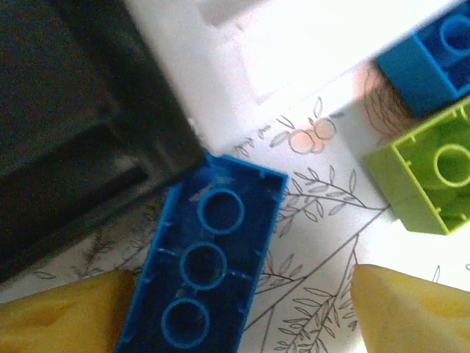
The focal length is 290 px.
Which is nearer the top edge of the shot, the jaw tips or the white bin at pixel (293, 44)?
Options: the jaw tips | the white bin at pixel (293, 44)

the white bin at pixel (293, 44)

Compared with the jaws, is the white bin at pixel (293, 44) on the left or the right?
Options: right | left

right

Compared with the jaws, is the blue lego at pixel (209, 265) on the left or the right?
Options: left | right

left

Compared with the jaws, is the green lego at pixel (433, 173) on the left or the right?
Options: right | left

right

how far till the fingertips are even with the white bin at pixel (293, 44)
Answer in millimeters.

7 mm

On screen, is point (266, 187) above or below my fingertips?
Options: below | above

above

